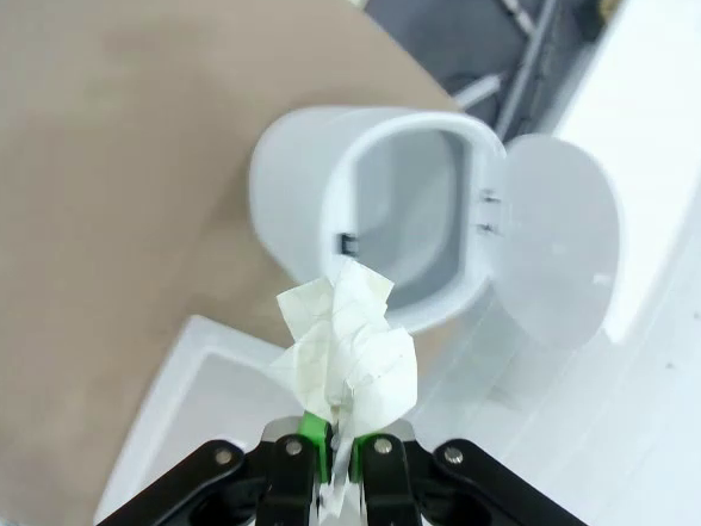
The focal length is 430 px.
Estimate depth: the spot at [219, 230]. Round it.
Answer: The camera is 0.32m from the spot at [219, 230].
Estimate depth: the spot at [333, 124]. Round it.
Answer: The camera is 0.24m from the spot at [333, 124].
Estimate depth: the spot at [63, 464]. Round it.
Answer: The camera is 0.31m from the spot at [63, 464].
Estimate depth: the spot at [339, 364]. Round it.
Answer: The camera is 0.12m from the spot at [339, 364].
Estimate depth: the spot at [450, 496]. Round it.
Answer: The camera is 0.09m from the spot at [450, 496].
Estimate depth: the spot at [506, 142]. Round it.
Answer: The camera is 1.69m from the spot at [506, 142].
